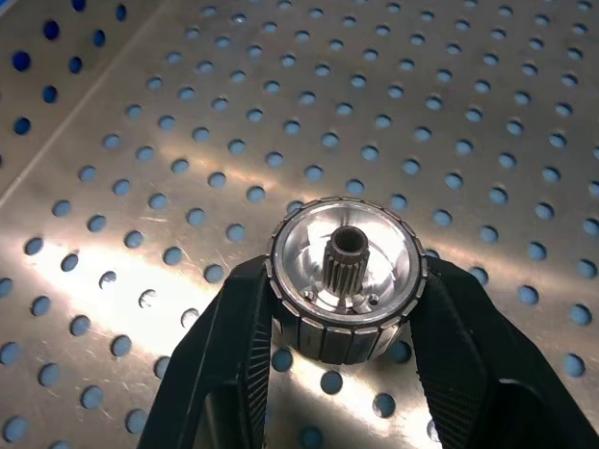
closer to camera: pixel (72, 204) or pixel (574, 12)?

pixel (72, 204)

Is pixel (54, 188) at less than 0.06 m from the camera? Write 1 for yes and 0 for no.

0

Say whether pixel (434, 116) is located less than 0.08 m from the camera that shot this. Write 1 for yes and 0 for no.

0

Please report the distance between the lens and pixel (519, 13). Answer in m.

around 0.181 m

Next, the distance between pixel (519, 13) and pixel (331, 105). Answer in m.

around 0.109 m

